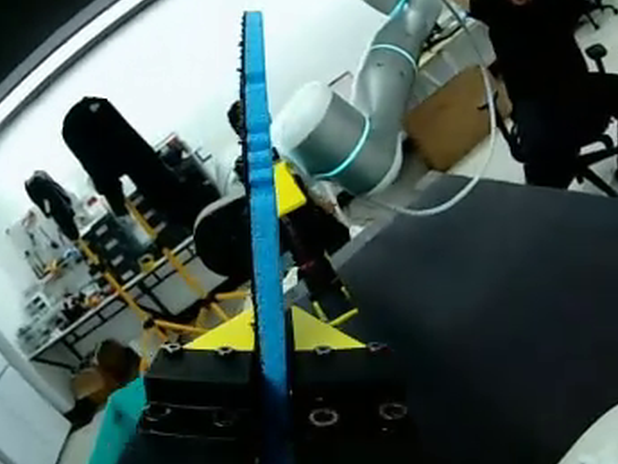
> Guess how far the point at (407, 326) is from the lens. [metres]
0.635 metres
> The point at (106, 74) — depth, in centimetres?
266.5 centimetres
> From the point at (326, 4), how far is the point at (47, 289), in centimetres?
369.3 centimetres
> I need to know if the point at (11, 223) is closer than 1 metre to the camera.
Nope
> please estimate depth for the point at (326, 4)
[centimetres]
291.0 centimetres
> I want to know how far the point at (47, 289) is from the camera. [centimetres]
290.7 centimetres
